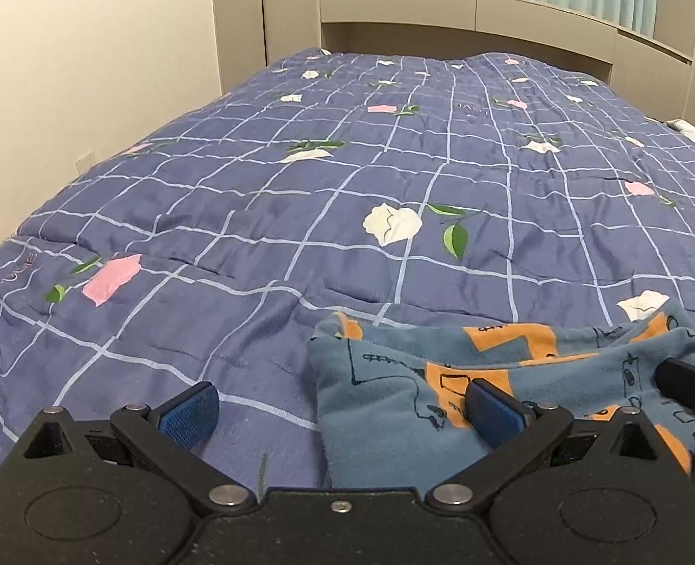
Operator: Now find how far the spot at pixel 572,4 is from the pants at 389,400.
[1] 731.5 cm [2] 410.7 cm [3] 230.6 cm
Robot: [3] 230.6 cm
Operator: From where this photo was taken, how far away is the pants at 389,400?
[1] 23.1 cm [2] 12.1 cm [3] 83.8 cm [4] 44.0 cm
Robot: [2] 12.1 cm
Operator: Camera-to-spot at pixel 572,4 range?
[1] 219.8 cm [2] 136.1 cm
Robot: [2] 136.1 cm
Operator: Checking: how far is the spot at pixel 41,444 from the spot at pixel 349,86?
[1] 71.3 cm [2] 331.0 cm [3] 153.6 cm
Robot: [1] 71.3 cm
